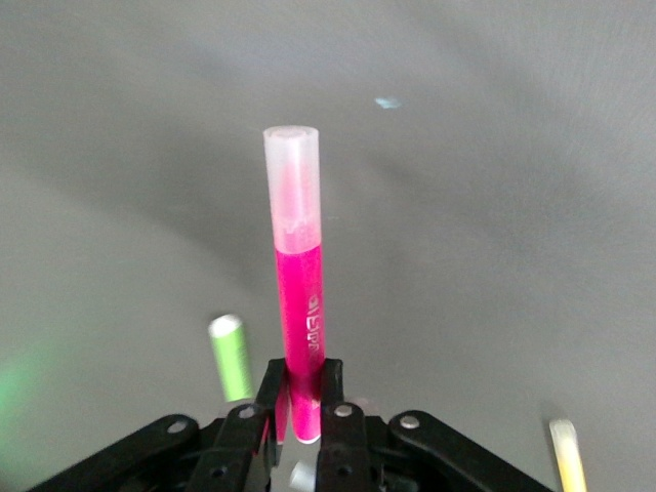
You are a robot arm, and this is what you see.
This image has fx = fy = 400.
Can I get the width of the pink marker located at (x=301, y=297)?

The pink marker located at (x=301, y=297) is approximately 0.015 meters in width.

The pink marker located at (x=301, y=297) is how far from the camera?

The pink marker located at (x=301, y=297) has a depth from the camera of 0.129 meters.

